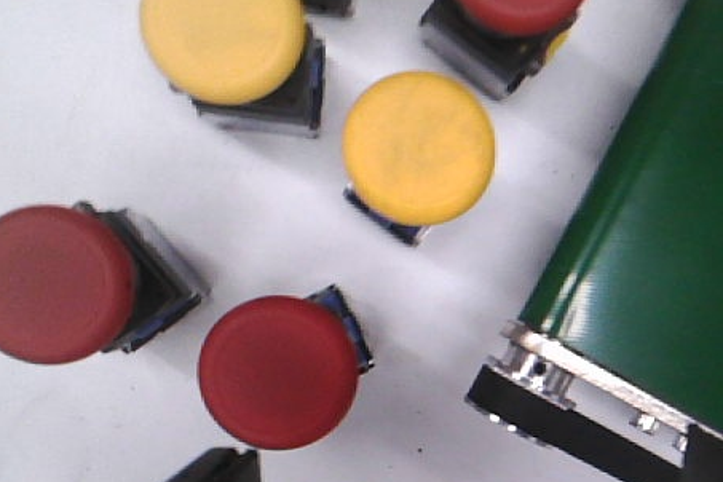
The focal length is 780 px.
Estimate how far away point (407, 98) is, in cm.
19.4
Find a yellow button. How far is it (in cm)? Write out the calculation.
Location: (222, 26)
Edge pixels: (142, 35), (304, 35)
Size in pixels = 304 - 142 = 162 px
Physical size ≈ 3.7 cm
Depth = focal length × physical size / size in pixels = 780 × 3.7 / 162 = 17.8 cm
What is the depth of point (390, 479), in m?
0.27
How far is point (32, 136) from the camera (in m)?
0.25
